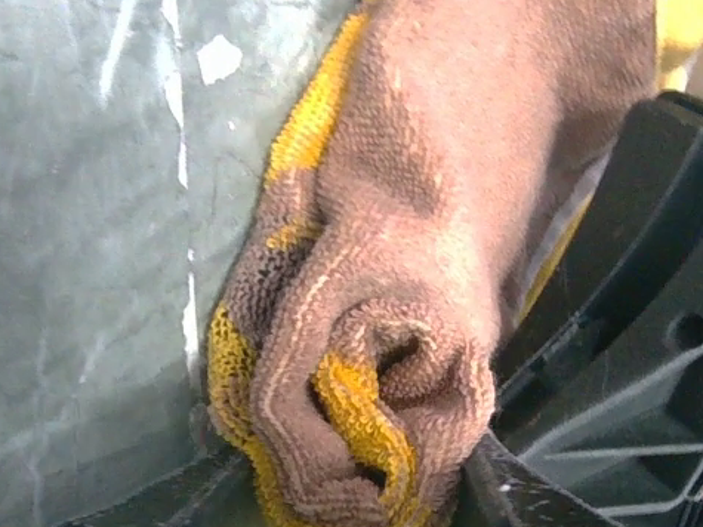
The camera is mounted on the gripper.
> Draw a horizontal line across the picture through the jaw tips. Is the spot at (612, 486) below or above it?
below
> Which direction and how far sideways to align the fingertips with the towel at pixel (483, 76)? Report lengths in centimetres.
right 2.7 cm
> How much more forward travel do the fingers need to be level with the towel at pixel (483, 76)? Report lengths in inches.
2.2 in
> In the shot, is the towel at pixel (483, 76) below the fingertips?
no
